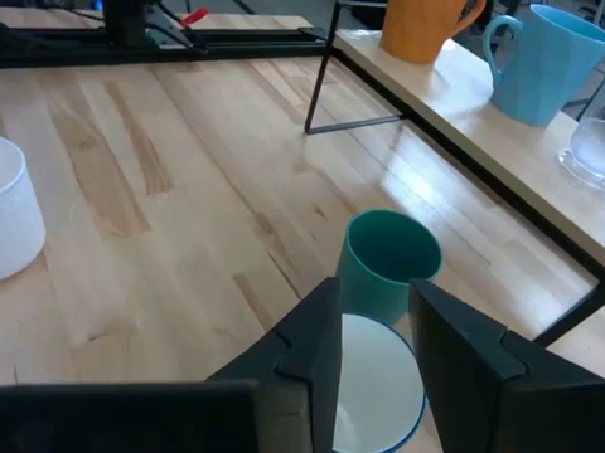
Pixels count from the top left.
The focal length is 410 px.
Input: Estimate the straight-line distance from the gripper tips to the green cup. (Unit: centimetres)
Output: 26.4 cm.
Input: How far forward is the flowered mug, measured from the fingertips along where the gripper points, in centimetres?
Output: 9.6 cm.
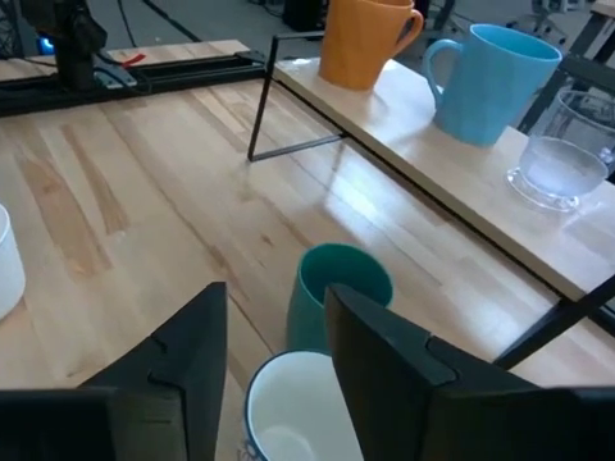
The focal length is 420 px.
Input: Estimate the straight-line distance from the gripper tips to the dark green handleless cup @ <310, 314>. (Unit: centimetres)
Output: 22.5 cm.
